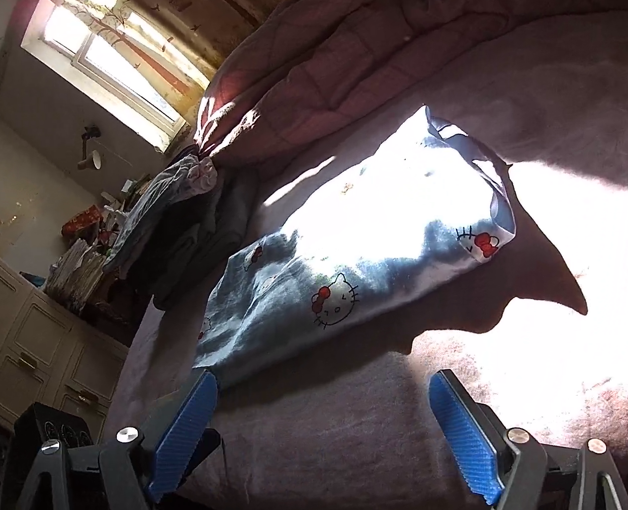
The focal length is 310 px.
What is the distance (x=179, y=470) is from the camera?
6.5 centimetres

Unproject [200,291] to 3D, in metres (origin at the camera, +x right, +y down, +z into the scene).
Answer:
(-0.197, 0.059, 0.504)

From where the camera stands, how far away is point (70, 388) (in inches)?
35.52

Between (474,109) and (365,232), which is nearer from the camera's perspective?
(365,232)

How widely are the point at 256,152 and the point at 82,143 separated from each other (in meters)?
1.795

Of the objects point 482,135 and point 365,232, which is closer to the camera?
point 365,232

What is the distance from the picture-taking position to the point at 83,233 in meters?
1.482

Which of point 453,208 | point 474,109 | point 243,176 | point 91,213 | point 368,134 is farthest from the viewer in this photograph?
point 91,213

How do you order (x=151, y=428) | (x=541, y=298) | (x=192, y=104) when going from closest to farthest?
(x=151, y=428), (x=541, y=298), (x=192, y=104)

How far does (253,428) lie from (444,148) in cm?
23.6

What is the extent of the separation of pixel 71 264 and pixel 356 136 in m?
1.404

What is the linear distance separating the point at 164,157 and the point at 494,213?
6.138ft

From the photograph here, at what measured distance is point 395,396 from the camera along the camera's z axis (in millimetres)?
141

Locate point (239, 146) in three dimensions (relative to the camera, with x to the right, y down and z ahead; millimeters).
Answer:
(-147, -219, 573)

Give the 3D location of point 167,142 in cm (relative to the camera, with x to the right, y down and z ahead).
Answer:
(-89.0, -70.7, 163.1)

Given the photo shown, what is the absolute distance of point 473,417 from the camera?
0.073m

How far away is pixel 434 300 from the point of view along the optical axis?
0.160 metres

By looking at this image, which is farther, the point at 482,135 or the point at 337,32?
the point at 337,32

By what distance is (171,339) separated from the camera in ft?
1.554

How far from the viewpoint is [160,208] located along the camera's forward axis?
0.493m

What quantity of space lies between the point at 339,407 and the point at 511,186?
0.568 feet

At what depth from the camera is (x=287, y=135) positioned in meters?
0.522

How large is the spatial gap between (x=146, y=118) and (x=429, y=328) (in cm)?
200.5
